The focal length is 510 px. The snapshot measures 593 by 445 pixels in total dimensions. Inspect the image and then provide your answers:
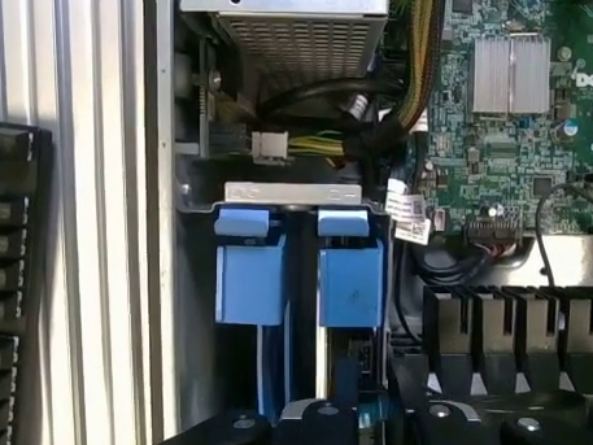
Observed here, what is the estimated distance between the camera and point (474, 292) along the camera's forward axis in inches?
9.75

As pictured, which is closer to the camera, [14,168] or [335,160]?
[335,160]

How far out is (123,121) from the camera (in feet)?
1.085

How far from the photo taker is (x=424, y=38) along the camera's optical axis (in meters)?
0.216

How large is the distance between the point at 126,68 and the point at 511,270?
273 millimetres

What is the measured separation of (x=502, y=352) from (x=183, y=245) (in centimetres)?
15.6

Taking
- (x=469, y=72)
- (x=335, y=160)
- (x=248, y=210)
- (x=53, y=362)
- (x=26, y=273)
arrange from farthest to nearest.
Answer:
1. (x=53, y=362)
2. (x=26, y=273)
3. (x=469, y=72)
4. (x=335, y=160)
5. (x=248, y=210)

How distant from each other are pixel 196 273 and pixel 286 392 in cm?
7.2

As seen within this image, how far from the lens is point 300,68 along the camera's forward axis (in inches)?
8.79

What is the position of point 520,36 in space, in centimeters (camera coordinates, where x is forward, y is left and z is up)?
(28.1, -12.9, 10.7)

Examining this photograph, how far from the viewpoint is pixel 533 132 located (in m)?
0.293

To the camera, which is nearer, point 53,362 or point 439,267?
point 439,267

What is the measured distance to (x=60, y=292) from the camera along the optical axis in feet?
1.123

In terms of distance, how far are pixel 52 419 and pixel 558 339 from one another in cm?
31.9

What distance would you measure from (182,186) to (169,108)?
0.081 ft

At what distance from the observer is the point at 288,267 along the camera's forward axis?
0.601 feet

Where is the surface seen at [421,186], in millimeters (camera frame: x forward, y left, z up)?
(302, -75, 22)

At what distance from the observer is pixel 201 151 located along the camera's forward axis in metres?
0.179

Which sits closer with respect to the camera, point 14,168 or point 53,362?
point 14,168

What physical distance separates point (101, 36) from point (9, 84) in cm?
6.6

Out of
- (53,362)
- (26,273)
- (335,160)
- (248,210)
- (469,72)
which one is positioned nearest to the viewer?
(248,210)

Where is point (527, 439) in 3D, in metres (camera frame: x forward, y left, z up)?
(0.096, -0.045, -0.042)

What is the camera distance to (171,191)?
0.157 meters
